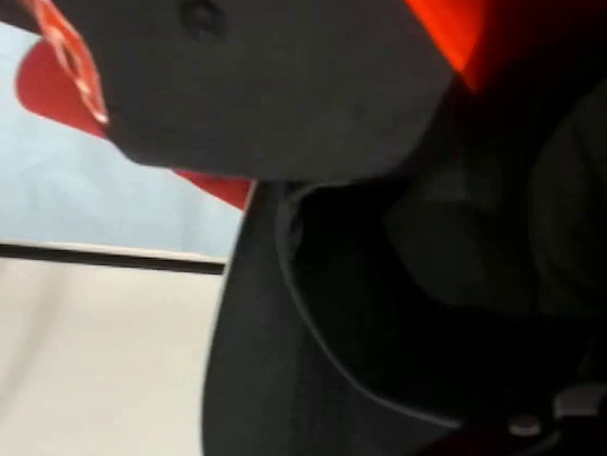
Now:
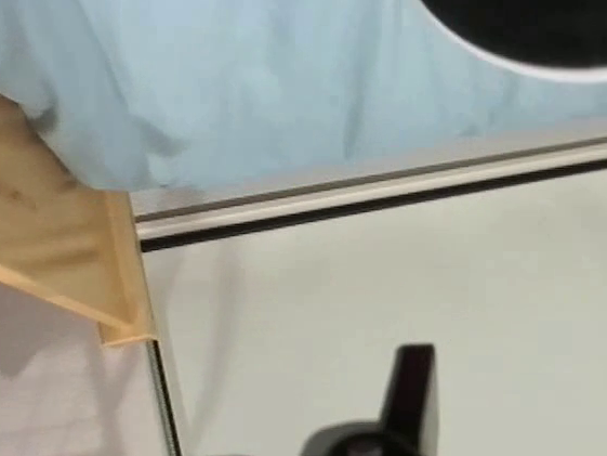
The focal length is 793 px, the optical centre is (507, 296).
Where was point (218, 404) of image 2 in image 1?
out of view
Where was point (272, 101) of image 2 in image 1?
[89, 199]
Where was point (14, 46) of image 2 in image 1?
out of view
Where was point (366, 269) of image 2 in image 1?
[203, 332]
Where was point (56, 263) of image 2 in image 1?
out of view
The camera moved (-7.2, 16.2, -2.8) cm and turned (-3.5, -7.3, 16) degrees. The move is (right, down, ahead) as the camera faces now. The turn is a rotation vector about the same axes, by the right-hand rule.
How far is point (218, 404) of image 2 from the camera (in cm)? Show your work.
Match in image 1: out of view, so can't triangulate
Depth by eye ≈ 150.2 cm
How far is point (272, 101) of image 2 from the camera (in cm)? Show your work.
Match in image 1: (89, 199)
Lens distortion: small
Corrected for the turn = (89, 199) rotated by (3.5, 7.3, -16) degrees = (192, 257)
Parallax in y = 257 - 101 = 156 px
Pixels from centre = 257 - 296 = -39 px
Depth = (focal length × move down - pixels from centre × move ahead) / parallax = (793 × 16.2 - (-39) × (-2.8)) / 156 = (12846.6 - 109.2) / 156 = 12737.4 / 156 = 81.6 cm
